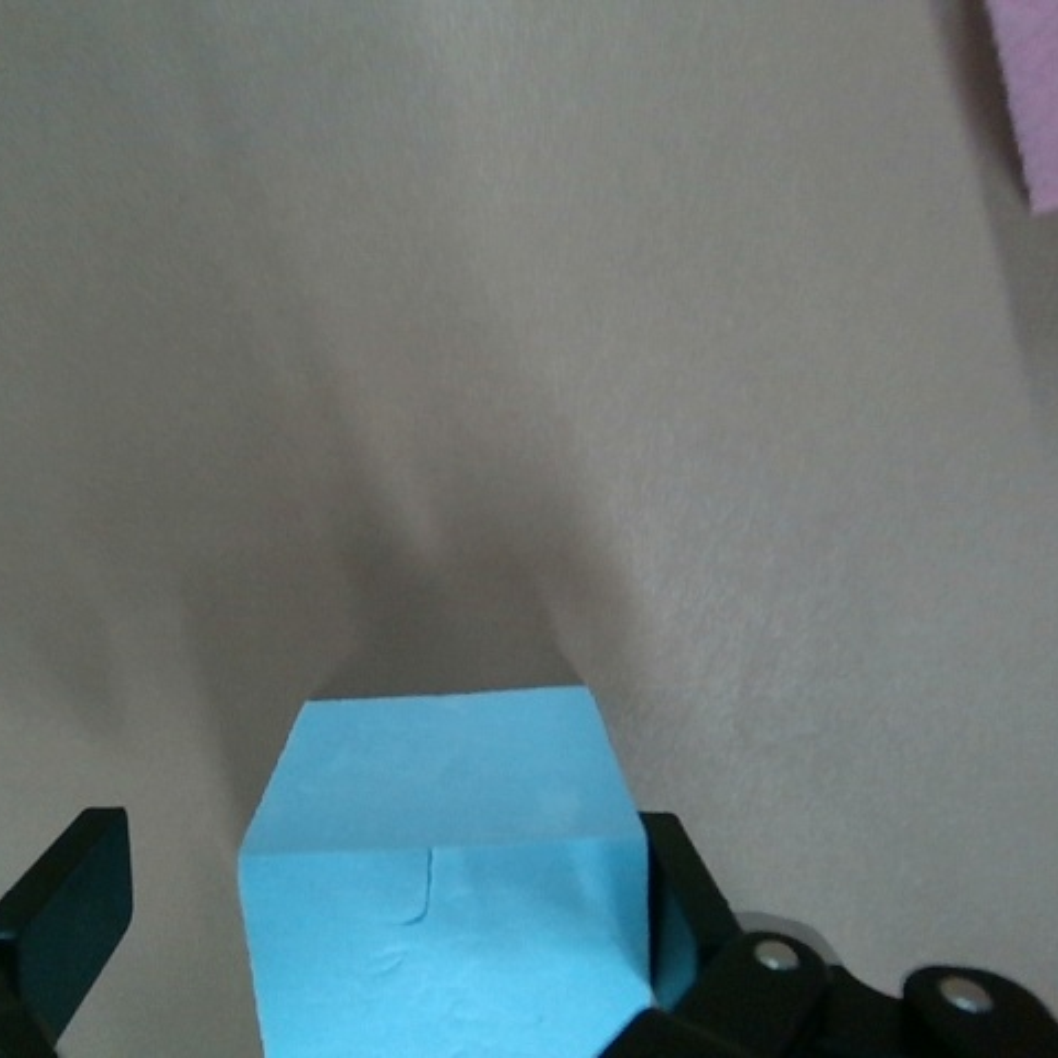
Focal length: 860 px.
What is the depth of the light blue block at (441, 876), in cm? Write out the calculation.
Real span: about 5.9 cm
Opposite edges: (240, 882), (644, 870)
Span in the image = sqrt((644 - 240)^2 + (882 - 870)^2) = 404 px
Distance from the camera = focal length * real span / span in the image = 860 * 5.9 / 404 = 12.6 cm
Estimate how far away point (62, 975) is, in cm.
12.4
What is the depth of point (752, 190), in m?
0.16
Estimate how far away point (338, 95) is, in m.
0.16
